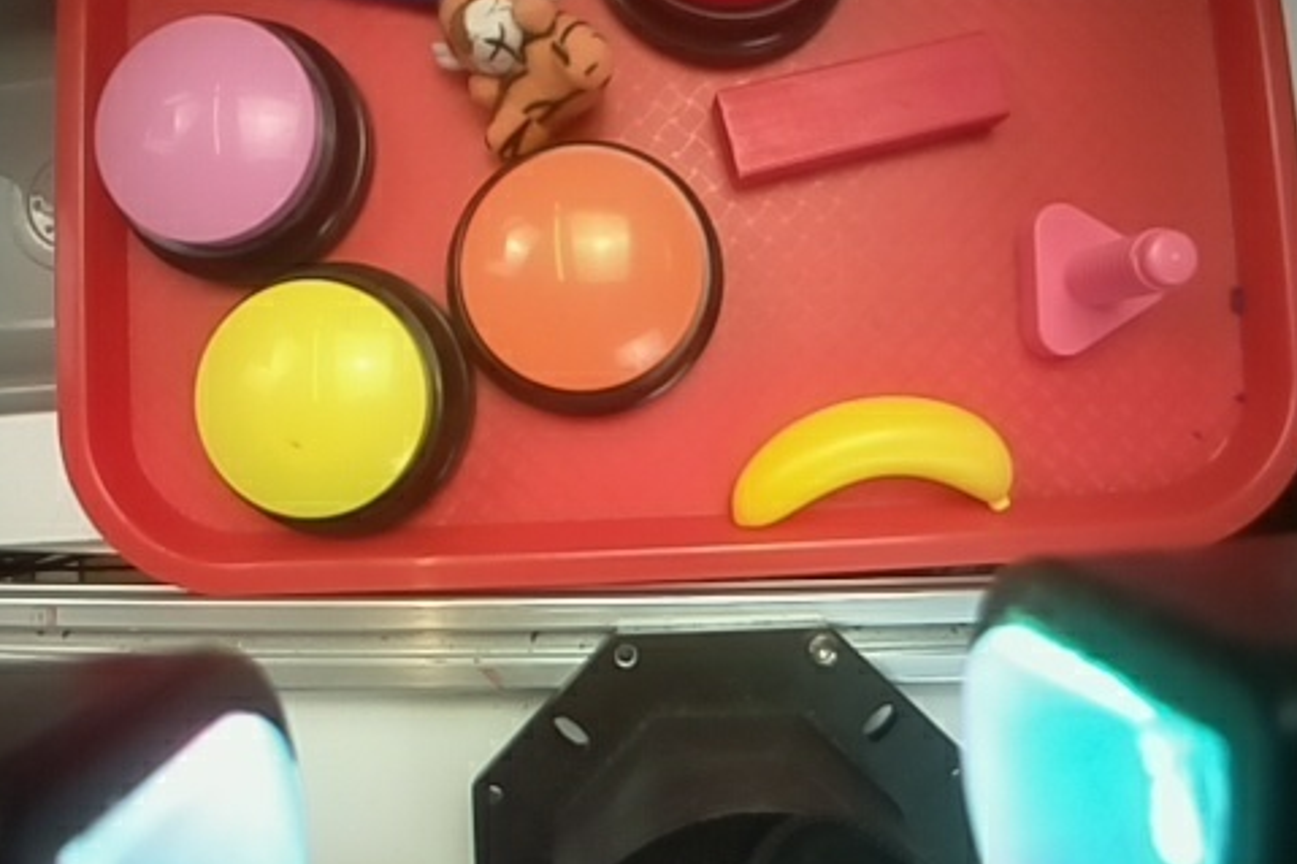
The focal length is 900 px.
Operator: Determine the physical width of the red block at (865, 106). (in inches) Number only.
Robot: 1.2
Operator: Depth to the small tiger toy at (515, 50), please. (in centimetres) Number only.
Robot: 26.1
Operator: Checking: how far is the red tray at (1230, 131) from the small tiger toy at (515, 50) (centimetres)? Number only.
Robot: 24.1
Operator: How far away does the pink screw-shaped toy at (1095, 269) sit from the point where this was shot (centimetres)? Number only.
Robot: 26.3
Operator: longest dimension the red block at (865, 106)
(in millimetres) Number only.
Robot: 92
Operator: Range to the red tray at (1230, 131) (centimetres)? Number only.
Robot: 29.4
